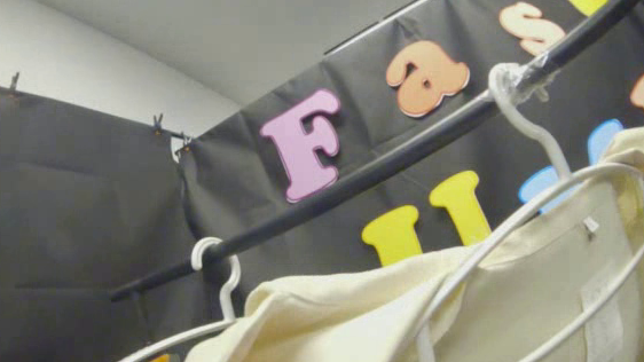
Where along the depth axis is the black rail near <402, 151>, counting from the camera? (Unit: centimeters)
I'd estimate 26.8 centimeters.

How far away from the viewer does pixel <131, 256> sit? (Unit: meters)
Roughly 0.866 meters from the viewpoint.

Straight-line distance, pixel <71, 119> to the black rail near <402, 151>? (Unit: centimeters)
Just about 114.9 centimeters.

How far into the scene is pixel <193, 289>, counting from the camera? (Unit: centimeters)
Maybe 92.9 centimeters.

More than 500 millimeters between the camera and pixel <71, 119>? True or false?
true

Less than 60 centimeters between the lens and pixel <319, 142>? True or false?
false

